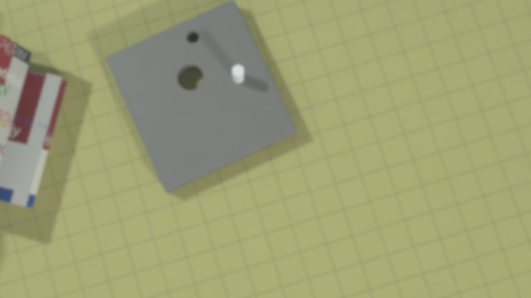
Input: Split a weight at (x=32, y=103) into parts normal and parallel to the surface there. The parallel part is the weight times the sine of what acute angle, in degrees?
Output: 0
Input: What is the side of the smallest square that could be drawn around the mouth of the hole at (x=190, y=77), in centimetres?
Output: 1
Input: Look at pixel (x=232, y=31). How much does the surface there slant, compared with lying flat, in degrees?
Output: 0
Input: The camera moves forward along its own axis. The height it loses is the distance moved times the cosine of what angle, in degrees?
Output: 7
